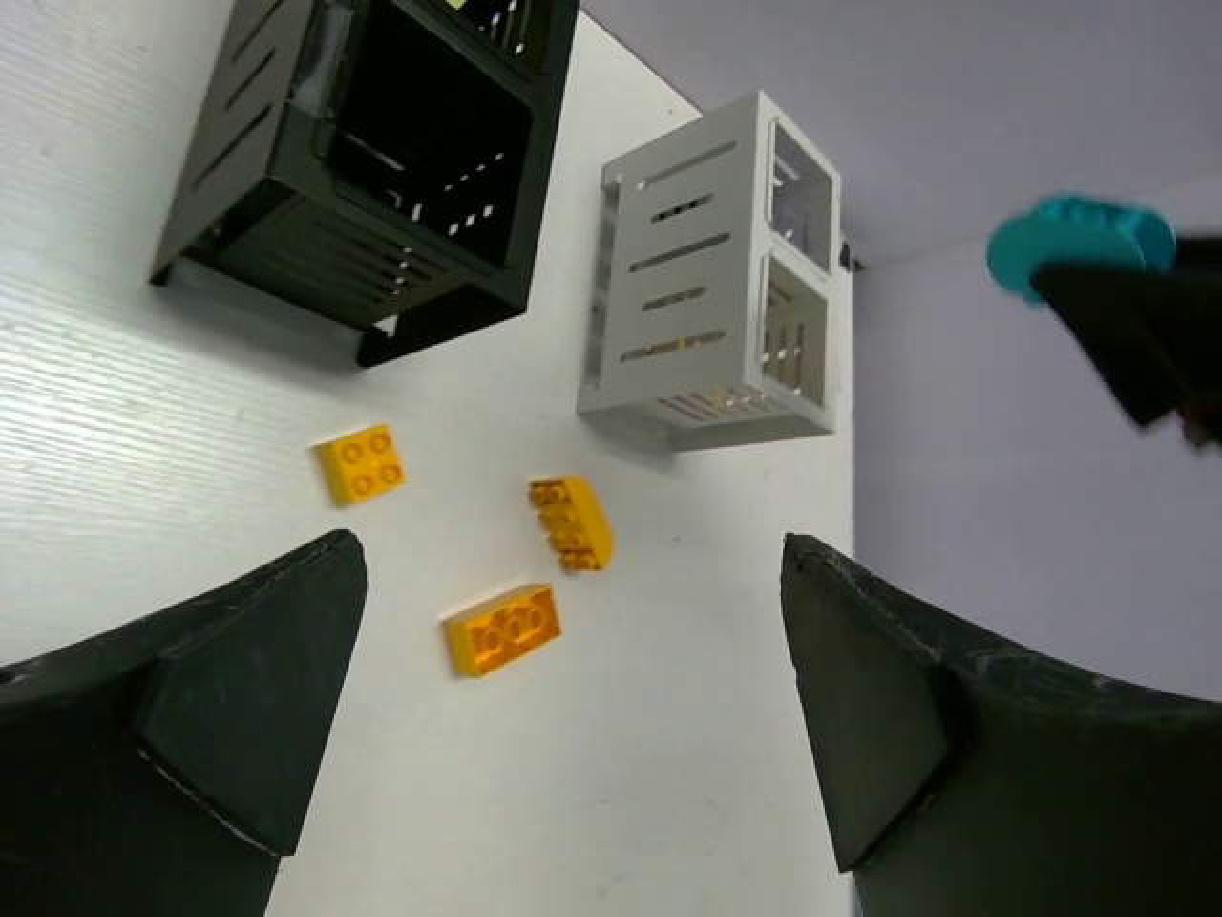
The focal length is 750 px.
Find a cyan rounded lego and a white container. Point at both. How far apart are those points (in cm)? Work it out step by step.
Cyan rounded lego: at (1066, 228), depth ~ 30.7 cm
White container: at (711, 339), depth ~ 43.2 cm
Offset in the image plane ~ 13.1 cm
Depth offset = 43.2 - 30.7 = 12.5 cm
Total distance = sqrt(offset in the image plane**2 + depth offset**2) = sqrt(13.1**2 + 12.5**2) = 18.1 cm
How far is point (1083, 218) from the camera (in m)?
0.306
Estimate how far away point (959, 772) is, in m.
0.075
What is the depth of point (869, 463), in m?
0.830
